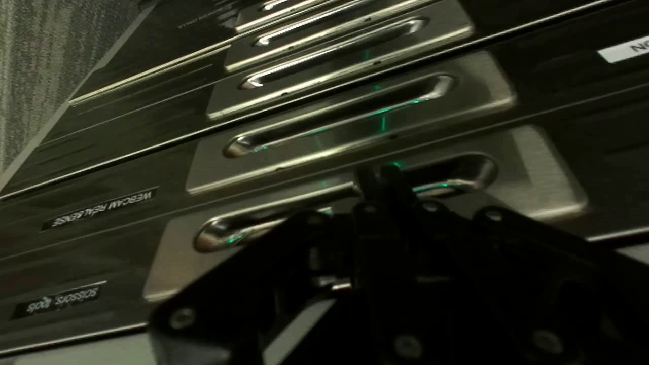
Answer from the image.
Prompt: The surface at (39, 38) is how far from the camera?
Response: 94.5 centimeters.

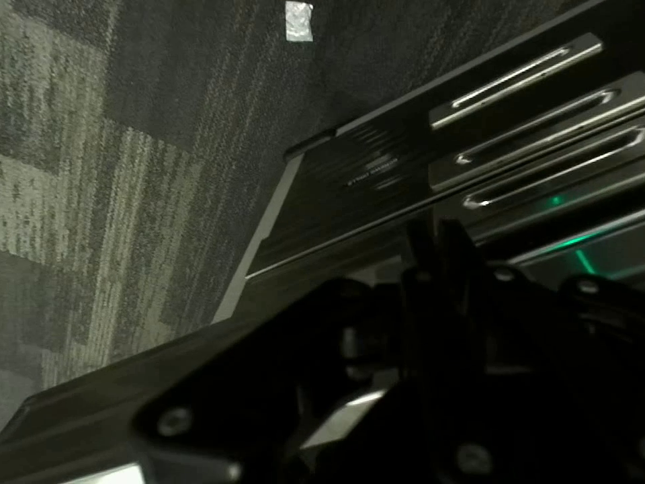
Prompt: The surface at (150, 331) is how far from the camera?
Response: 144.6 centimeters.

